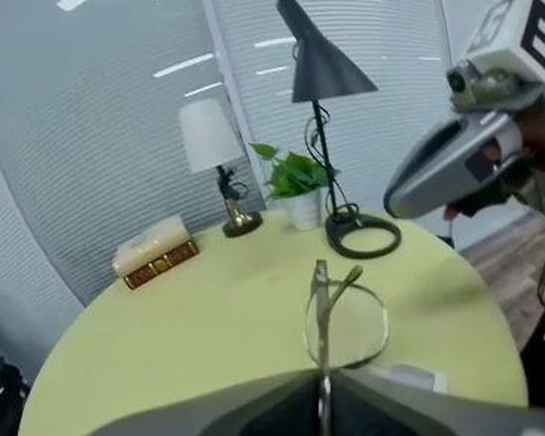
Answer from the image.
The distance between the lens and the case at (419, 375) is 15.2 cm.
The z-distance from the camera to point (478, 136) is 10.7 cm.
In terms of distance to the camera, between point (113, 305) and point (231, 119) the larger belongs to point (231, 119).
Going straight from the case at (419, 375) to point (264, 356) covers 19.1 cm.
